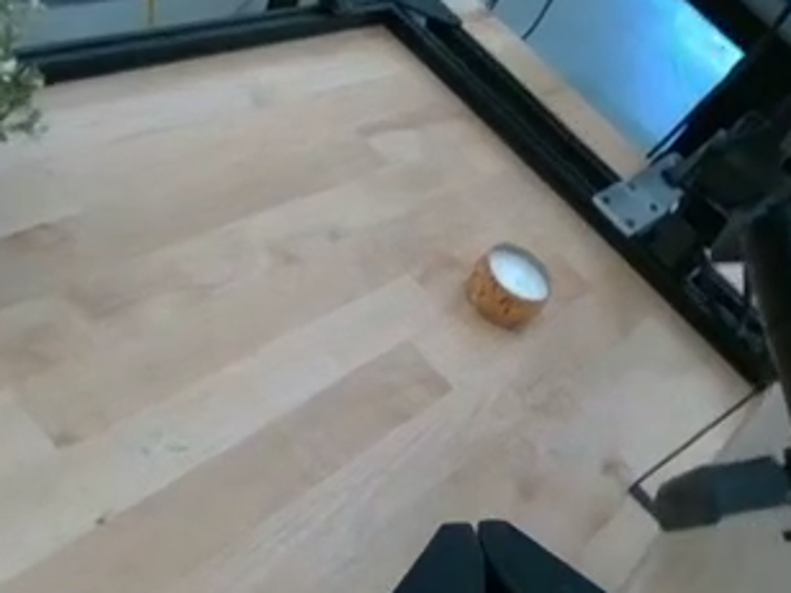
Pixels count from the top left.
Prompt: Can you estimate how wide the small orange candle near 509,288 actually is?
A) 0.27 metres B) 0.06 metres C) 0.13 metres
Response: B

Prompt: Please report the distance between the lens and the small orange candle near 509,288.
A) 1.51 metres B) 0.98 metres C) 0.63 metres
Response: C

